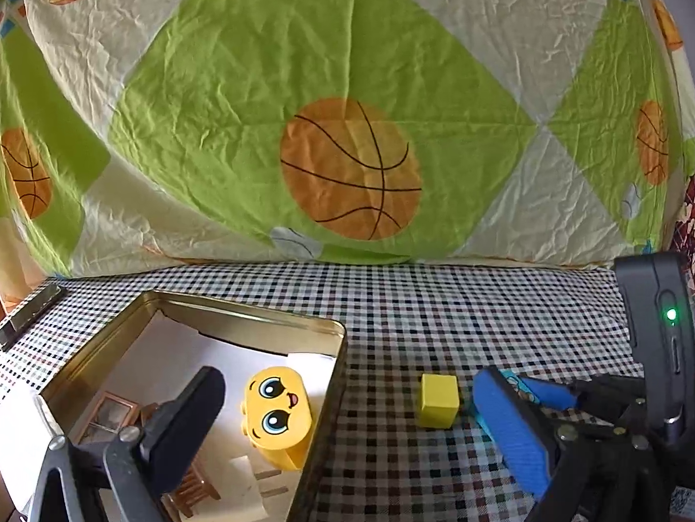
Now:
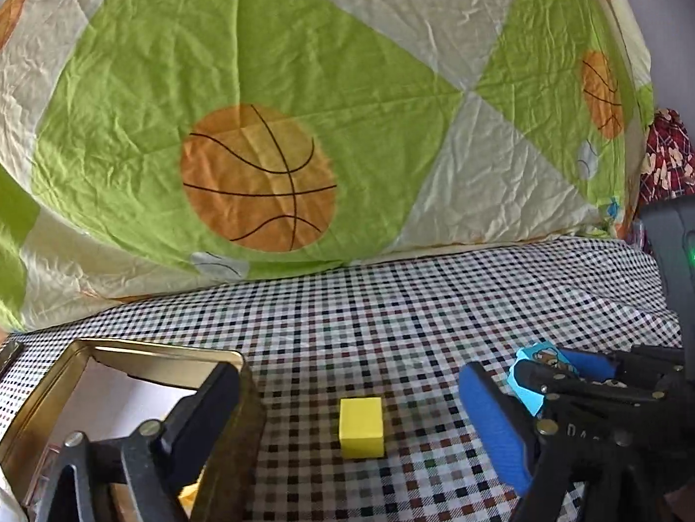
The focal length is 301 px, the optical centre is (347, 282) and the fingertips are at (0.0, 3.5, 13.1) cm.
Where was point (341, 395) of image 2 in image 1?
[413, 373]
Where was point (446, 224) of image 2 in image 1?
[505, 240]
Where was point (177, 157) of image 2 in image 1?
[279, 134]
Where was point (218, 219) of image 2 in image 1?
[309, 200]
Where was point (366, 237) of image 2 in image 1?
[438, 239]
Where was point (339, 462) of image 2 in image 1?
[412, 430]
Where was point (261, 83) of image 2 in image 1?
[370, 83]
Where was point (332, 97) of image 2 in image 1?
[430, 109]
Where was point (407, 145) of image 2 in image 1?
[485, 163]
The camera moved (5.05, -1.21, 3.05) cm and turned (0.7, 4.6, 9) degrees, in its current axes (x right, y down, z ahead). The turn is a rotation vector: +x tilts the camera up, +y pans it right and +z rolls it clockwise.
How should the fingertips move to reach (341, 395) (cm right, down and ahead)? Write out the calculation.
Match in image 1: (413, 373)
Lens distortion: too large to triangulate
Depth ≈ 20.9 cm
Right of the camera ≈ -0.5 cm
Down from the camera ≈ 8.2 cm
From the fingertips = (right, down, depth) − fingertips = (-0.5, 8.2, 20.9) − (0.0, 3.5, 13.1) = (-0.5, 4.7, 7.8) cm
Between the fingers? no
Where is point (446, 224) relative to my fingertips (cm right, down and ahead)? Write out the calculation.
Match in image 1: (505, 240)
Lens distortion: too large to triangulate
Depth ≈ 34.7 cm
Right of the camera ≈ 12.0 cm
Down from the camera ≈ -7.0 cm
From the fingertips = (right, down, depth) − fingertips = (12.0, -7.0, 34.7) − (0.0, 3.5, 13.1) = (12.0, -10.5, 21.6) cm
Between the fingers? no
